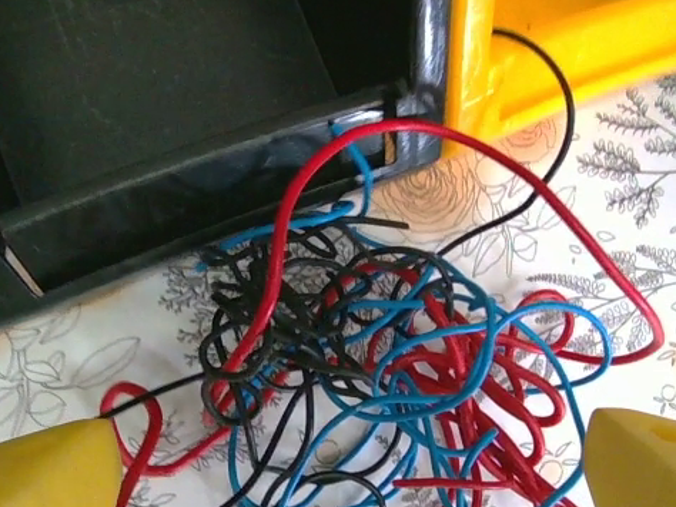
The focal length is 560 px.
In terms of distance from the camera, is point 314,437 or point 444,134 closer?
point 444,134

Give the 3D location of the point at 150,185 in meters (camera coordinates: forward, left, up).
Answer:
(0.114, 0.039, 0.014)

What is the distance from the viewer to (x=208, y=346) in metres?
0.16

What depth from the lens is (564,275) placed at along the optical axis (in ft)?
0.61

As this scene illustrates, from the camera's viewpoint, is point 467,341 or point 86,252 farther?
point 467,341

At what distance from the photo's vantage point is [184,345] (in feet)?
0.52

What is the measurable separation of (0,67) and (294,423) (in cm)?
13.3

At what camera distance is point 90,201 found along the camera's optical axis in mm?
112

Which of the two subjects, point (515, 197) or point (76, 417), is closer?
point (76, 417)

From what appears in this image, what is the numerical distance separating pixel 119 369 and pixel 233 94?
0.09 meters

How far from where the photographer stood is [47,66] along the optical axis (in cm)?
15.9

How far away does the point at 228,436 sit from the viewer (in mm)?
159

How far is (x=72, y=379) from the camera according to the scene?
0.15 m

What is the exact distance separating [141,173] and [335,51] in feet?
0.26

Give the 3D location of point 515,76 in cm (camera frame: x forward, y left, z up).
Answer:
(14.7, -4.8, 4.8)

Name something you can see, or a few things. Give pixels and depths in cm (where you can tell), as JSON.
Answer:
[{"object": "cables", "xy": [405, 382]}, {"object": "black bin", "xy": [136, 54], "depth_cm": 16.5}]

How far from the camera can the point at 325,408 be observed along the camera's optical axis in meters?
0.17

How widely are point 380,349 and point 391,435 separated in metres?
0.03
